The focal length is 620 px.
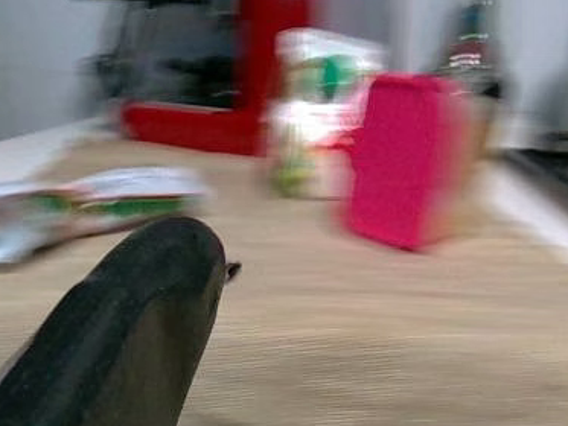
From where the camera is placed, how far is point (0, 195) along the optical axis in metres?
0.264

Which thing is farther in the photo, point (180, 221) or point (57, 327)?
point (180, 221)

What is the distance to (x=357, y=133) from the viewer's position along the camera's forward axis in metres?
0.327

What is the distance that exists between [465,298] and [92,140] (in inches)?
17.10

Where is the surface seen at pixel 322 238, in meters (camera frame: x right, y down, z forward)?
(0.022, 0.013, 0.337)

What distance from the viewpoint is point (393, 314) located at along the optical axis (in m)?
0.245

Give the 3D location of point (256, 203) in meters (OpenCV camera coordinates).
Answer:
(-0.016, -0.007, 0.396)

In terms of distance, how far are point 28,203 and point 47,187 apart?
0.058 ft

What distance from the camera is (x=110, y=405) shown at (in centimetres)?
6.5

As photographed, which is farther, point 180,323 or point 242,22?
point 242,22

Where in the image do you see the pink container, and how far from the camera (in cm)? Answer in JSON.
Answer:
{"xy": [401, 162], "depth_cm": 31.0}

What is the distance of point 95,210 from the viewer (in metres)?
0.312

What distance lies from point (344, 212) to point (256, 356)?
0.435ft

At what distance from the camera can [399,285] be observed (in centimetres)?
27.3

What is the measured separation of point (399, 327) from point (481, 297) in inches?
2.09

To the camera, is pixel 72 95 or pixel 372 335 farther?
pixel 72 95

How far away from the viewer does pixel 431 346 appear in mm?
220

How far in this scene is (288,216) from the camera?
0.371 meters
